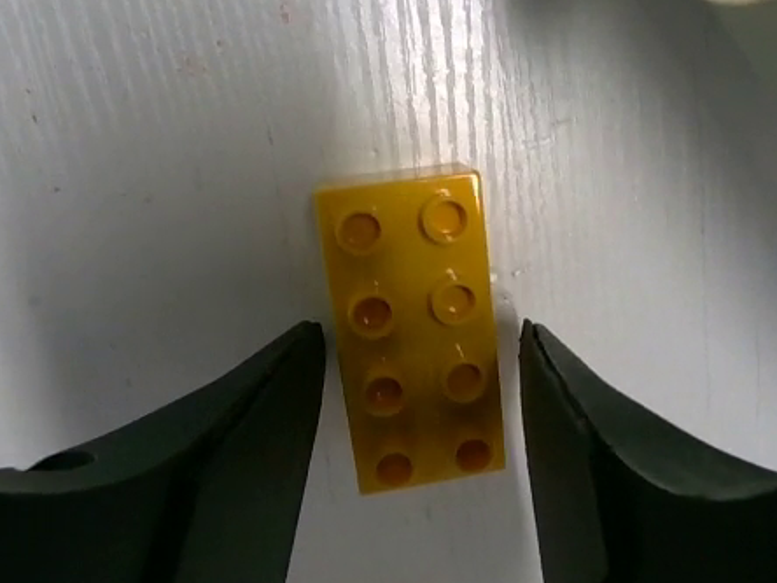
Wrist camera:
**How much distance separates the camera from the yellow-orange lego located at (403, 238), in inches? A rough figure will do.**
Around 5 inches

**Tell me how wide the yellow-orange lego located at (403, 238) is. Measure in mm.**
Around 32 millimeters

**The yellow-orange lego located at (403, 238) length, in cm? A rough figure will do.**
Around 7 centimeters

